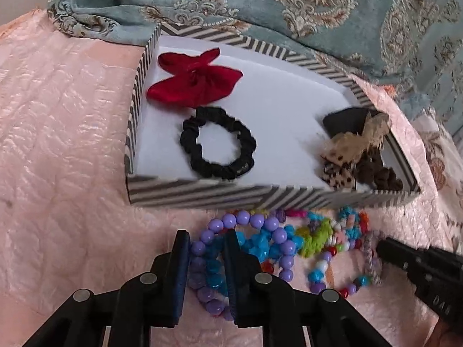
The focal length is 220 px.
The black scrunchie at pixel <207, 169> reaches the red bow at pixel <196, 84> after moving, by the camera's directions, 1 cm left, 8 cm up and 3 cm forward.
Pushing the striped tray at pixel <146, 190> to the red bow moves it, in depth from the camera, farther
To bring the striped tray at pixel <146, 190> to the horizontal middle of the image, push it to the right.
